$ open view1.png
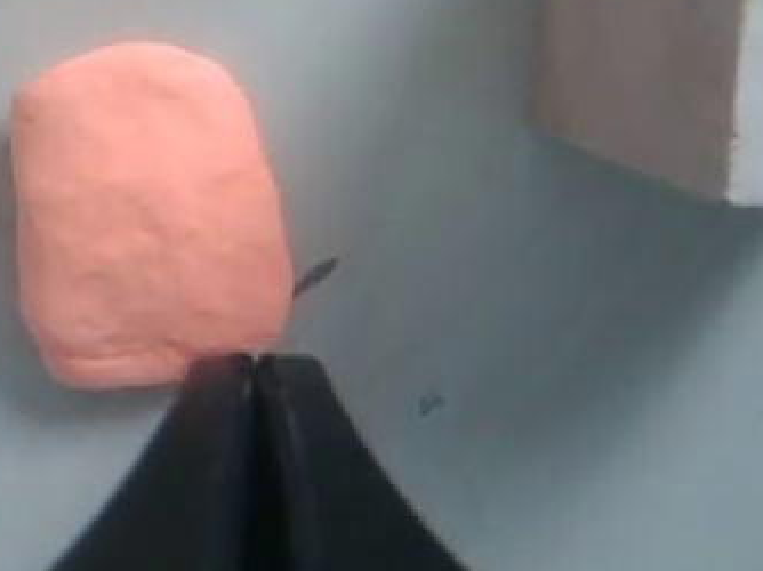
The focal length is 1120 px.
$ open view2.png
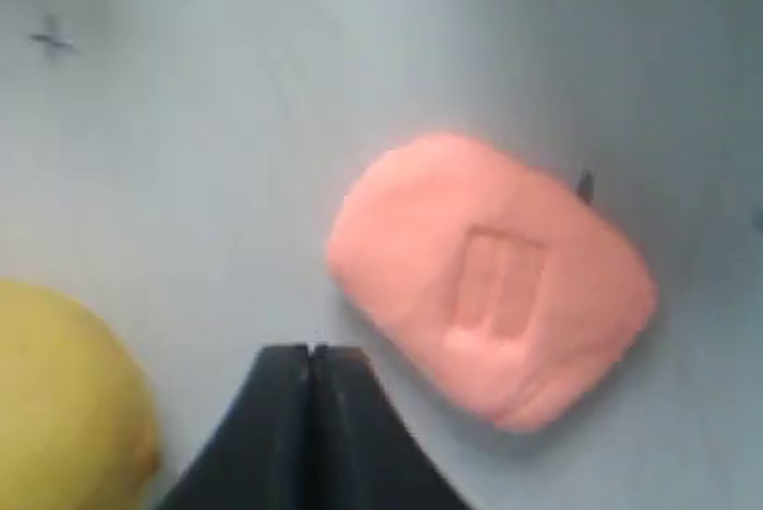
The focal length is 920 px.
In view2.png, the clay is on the right.
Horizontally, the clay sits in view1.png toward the left.
